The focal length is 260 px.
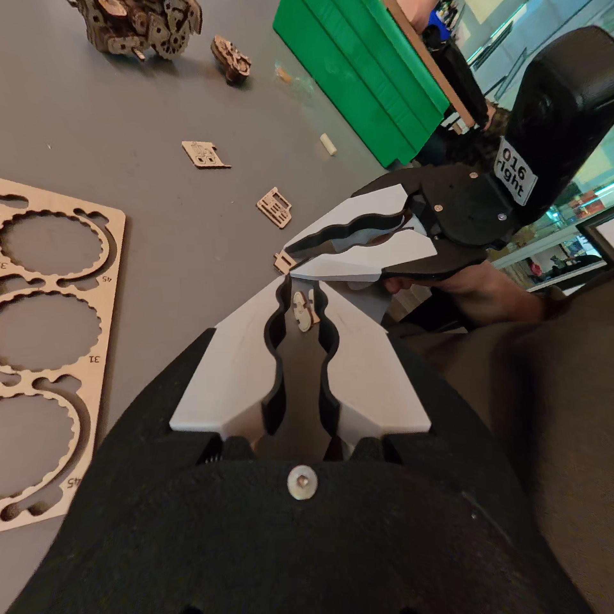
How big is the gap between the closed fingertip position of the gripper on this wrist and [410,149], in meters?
0.373

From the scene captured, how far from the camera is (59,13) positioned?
0.556 ft

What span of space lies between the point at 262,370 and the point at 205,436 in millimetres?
23

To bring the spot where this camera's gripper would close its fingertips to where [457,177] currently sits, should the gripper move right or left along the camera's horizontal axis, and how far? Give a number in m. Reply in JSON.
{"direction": "right", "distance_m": 0.113}

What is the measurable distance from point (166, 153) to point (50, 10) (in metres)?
0.110

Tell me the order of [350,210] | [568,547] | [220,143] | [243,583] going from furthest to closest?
[220,143], [350,210], [568,547], [243,583]

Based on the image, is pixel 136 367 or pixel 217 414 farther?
pixel 136 367

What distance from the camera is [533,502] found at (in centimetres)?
13.9

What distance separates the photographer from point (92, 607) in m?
0.037

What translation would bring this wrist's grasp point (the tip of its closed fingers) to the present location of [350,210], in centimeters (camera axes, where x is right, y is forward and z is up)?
(3.2, 4.0, 5.8)

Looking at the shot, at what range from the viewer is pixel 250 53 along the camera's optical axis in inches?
12.16

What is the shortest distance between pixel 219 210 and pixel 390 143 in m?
0.348

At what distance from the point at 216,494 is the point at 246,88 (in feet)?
1.151

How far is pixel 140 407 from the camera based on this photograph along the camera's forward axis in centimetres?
6.8

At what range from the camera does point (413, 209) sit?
0.653 ft

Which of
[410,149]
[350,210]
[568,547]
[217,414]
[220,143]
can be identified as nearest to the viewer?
[217,414]

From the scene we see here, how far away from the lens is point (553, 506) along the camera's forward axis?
0.133 meters

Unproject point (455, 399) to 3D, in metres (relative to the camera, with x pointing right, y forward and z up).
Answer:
(0.041, 0.071, -0.025)

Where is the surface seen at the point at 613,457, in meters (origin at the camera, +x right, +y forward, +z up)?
(0.154, 0.129, -0.075)

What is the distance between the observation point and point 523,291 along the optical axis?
26.1cm

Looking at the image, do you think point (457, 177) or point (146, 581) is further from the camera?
point (457, 177)

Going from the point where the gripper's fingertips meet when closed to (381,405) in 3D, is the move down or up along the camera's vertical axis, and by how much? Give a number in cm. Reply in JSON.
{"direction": "down", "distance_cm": 4.1}

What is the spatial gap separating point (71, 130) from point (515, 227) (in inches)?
11.06

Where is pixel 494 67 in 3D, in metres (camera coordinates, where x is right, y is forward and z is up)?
(3.208, 4.399, 4.082)

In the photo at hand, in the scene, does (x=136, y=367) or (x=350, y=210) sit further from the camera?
(x=350, y=210)

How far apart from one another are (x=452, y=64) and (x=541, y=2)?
558.9 cm

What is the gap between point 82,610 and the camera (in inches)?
1.44
